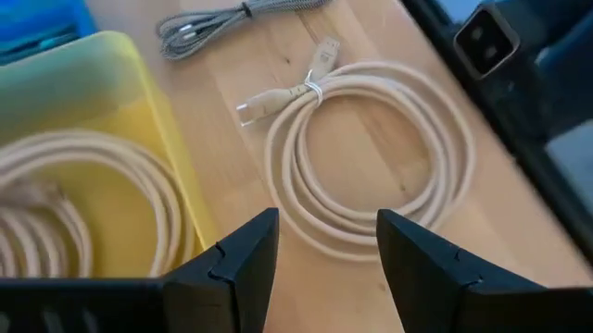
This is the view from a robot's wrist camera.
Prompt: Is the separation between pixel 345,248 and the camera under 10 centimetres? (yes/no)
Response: No.

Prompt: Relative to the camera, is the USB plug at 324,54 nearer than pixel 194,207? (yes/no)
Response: No.

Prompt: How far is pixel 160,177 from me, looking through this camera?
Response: Looks like 21.6 centimetres.

